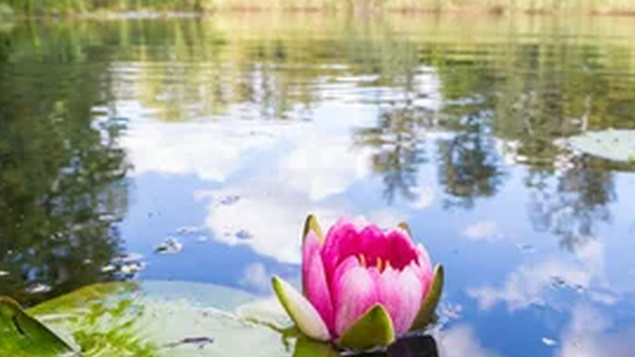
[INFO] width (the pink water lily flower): 8.4 centimeters
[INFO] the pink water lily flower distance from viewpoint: 38.3 centimeters
